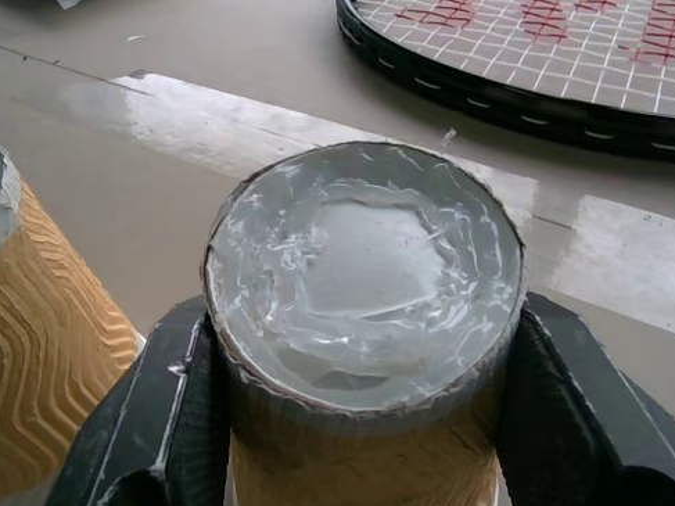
Quick one: depth of the cup @ <363, 272>? Don't use digits.

eight centimetres

Nearer to camera: the surface at <462, 196>, or the surface at <634, 223>?

the surface at <462, 196>

Distance, the surface at <333, 312> to the surface at <634, 223>? Don't use digits.

sixteen centimetres

What is the range offset of the surface at <24, 320> behind the surface at <204, 409>? Don't use digits.

three centimetres

Calculate the distance from the cup @ <363, 272> to the surface at <24, 320>. Don't use digits.

seven centimetres

What's the camera's distance to the surface at <333, 312>? Don't use digits.

eight centimetres

